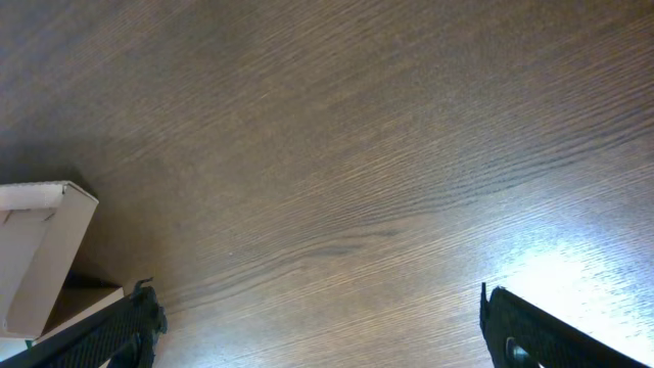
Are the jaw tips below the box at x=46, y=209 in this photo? yes
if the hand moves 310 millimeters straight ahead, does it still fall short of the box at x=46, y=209 no
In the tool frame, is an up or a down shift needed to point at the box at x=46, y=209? down
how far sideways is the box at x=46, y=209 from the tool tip left by 29.9 centimeters
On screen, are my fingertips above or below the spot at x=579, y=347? above
